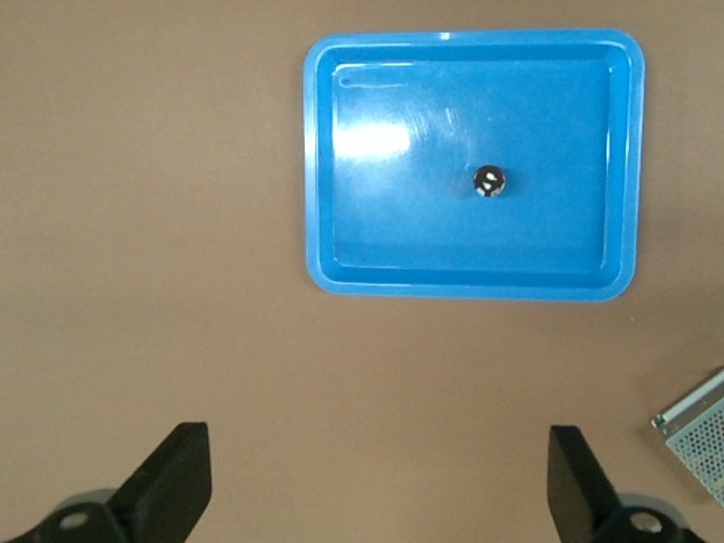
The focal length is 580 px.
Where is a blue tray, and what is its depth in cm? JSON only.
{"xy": [382, 219], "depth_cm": 61.7}
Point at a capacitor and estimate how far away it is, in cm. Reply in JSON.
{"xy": [488, 182], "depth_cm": 55.1}
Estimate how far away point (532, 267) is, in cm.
60.6
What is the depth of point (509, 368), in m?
0.623
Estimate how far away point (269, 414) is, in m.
0.660
